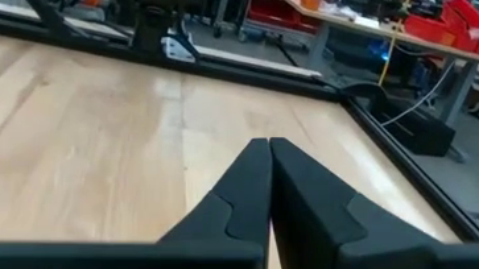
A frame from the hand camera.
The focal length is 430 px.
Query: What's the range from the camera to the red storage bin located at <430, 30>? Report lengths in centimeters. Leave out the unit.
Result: 260.9
